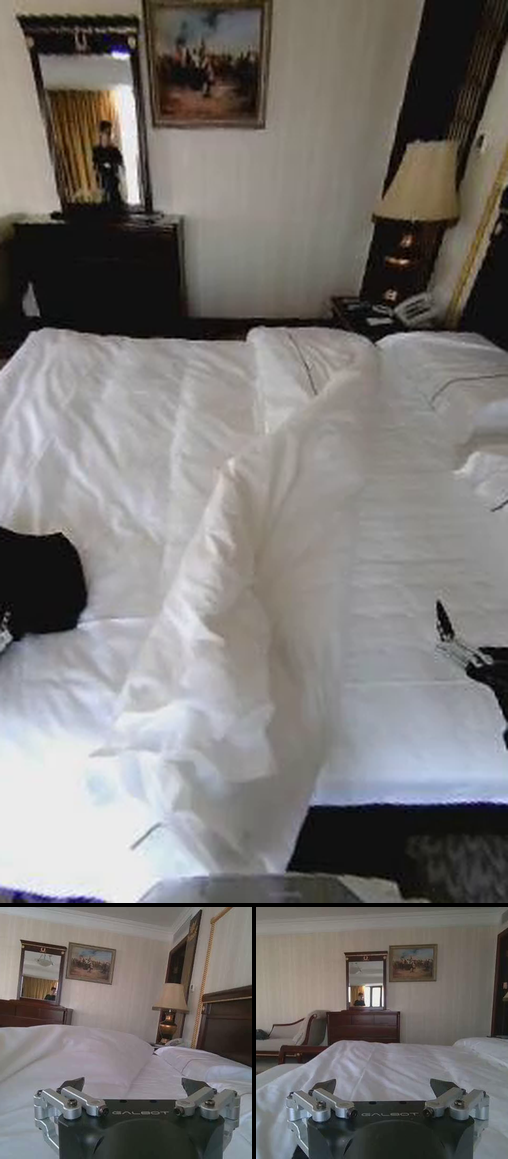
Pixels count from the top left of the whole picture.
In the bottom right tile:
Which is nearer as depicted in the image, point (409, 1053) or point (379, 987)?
point (409, 1053)

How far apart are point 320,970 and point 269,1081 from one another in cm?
276.2

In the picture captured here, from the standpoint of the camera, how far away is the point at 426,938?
3471 millimetres

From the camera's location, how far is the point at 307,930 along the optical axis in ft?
11.657

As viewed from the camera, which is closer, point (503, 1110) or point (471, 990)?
point (503, 1110)

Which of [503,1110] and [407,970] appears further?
[407,970]

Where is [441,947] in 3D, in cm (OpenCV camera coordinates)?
(99.1, -141.1, 347.4)

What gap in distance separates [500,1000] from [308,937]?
3.378 metres

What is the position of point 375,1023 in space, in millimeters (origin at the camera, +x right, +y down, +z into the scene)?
(-104, -141, 3199)

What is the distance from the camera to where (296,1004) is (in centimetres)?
369.4

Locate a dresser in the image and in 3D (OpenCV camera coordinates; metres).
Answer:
[363,1027], at (-0.283, -0.085, 3.210)

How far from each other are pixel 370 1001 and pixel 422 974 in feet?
3.191

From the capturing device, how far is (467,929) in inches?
134.83

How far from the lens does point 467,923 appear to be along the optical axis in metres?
3.416

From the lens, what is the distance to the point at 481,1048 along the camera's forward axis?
137.0 cm

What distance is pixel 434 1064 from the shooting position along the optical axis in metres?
1.072

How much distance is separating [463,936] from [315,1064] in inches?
133.74

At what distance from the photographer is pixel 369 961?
351.4 centimetres
